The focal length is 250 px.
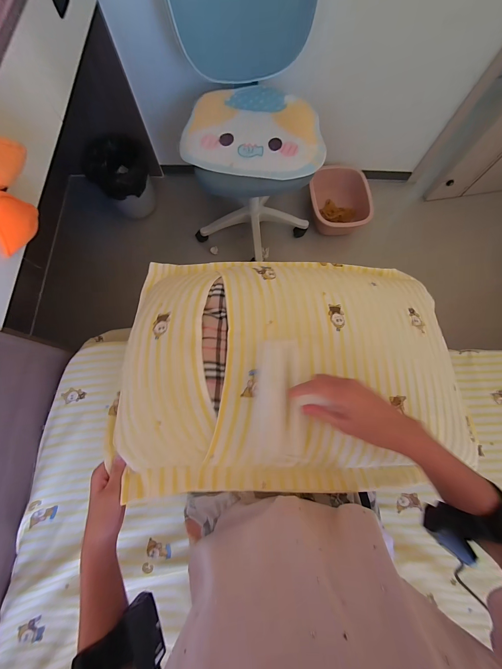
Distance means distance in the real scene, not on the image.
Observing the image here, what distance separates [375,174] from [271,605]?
1762 mm

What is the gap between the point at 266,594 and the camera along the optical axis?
22.0cm

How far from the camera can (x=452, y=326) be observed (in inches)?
59.31

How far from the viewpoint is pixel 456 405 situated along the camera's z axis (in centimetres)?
44.2

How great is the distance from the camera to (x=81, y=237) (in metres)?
1.16

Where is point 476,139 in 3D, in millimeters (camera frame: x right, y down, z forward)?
(969, -840, 1058)

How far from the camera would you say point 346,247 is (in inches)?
50.54

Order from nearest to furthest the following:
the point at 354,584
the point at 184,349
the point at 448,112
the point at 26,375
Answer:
1. the point at 354,584
2. the point at 184,349
3. the point at 26,375
4. the point at 448,112

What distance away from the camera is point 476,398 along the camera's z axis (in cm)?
56.8

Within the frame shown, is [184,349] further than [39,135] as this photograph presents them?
No

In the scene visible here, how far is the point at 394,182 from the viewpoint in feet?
4.47

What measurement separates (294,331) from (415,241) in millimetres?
1445

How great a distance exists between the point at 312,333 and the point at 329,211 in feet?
3.42

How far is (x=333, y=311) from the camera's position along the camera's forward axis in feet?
1.46

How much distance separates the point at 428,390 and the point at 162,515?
557 mm

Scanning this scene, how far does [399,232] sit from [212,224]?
110.7cm

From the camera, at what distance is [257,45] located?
824 mm

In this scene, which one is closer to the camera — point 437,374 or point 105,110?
point 437,374

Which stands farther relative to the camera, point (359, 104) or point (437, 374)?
point (359, 104)

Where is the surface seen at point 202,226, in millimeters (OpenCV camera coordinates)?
(-237, -523, 1194)

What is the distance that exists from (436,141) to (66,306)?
1.90 metres

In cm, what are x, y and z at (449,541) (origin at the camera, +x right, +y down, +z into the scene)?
(24.4, 25.4, 30.2)

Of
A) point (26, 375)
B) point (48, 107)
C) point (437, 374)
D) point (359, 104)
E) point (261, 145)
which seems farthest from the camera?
point (359, 104)
